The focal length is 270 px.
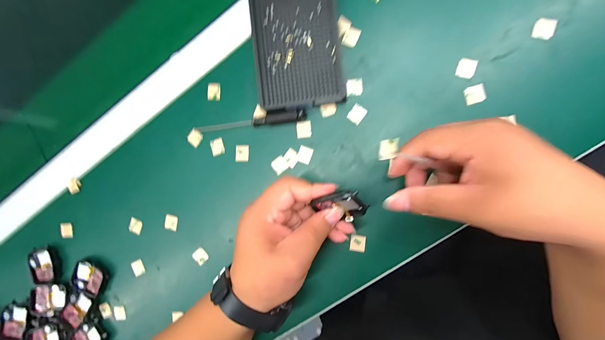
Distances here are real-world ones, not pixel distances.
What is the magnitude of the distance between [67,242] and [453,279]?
51.1 centimetres

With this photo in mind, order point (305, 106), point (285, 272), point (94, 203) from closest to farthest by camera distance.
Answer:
1. point (285, 272)
2. point (305, 106)
3. point (94, 203)

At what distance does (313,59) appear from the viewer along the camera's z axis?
11.36 inches

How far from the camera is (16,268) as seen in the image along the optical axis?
0.40m

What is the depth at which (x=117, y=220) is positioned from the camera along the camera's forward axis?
347 millimetres

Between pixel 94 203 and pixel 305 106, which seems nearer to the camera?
pixel 305 106

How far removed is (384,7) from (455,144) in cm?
18.0

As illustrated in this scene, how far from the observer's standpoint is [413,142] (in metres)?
0.22

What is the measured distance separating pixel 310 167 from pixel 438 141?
0.14 meters

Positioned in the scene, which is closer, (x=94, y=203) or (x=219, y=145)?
(x=219, y=145)

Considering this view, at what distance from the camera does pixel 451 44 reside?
277mm

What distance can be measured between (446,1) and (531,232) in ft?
0.77

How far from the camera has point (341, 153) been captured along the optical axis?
29.7 centimetres

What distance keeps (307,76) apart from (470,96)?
0.535ft

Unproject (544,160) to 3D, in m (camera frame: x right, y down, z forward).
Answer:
(0.152, -0.006, 0.173)

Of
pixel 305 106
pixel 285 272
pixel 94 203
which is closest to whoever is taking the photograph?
pixel 285 272

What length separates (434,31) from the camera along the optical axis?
0.925 ft

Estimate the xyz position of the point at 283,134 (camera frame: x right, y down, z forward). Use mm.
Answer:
(-21, -39, 305)

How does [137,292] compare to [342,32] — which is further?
[137,292]

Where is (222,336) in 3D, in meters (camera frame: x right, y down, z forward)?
(-0.073, 0.153, 0.252)

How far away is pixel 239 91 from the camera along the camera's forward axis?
1.031 ft

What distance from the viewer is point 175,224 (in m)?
0.33

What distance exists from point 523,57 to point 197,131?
0.35 m
